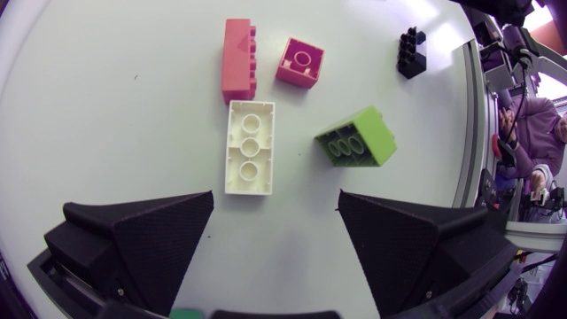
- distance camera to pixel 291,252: 15.1 centimeters
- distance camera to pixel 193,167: 14.8 centimeters
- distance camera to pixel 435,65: 20.5 centimeters
